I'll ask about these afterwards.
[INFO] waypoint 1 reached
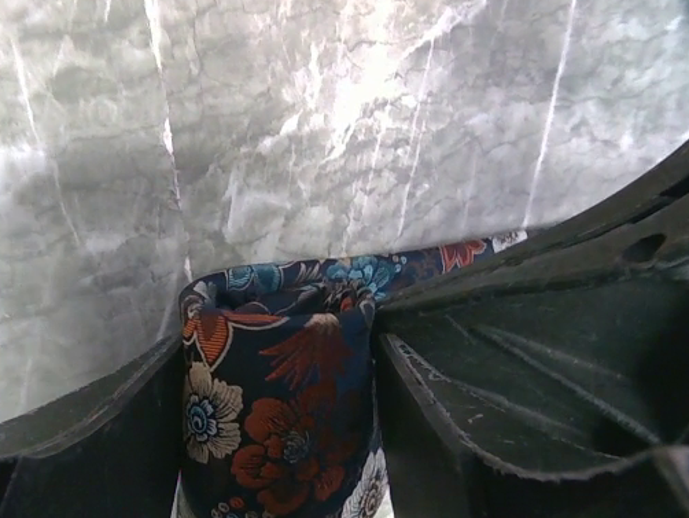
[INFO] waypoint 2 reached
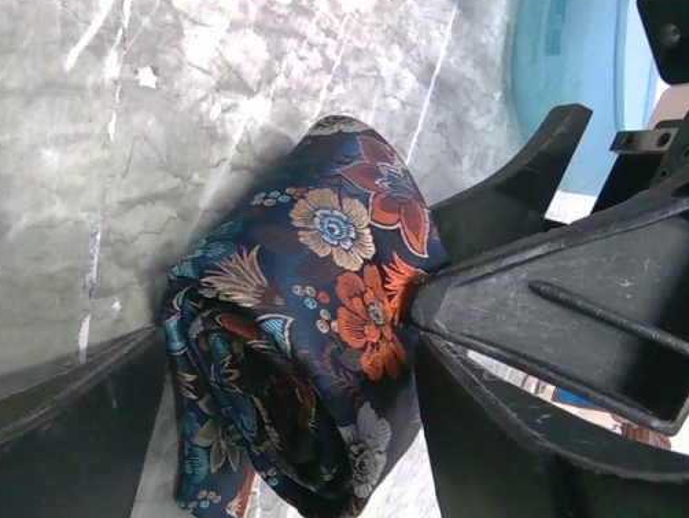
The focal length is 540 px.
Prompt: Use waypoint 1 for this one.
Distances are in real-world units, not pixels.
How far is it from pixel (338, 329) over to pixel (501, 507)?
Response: ~7.6 centimetres

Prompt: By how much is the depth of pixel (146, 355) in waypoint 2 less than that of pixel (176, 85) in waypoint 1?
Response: 2.5 centimetres

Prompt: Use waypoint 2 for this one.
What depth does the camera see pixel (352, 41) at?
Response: ~22.6 centimetres

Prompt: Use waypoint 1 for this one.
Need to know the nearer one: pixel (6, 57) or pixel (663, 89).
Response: pixel (6, 57)

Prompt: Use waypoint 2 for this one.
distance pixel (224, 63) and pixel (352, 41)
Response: ~7.9 centimetres

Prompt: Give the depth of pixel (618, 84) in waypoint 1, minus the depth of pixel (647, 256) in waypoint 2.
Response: 13.5 centimetres

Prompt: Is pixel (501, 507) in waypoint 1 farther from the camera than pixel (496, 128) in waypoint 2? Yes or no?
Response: no

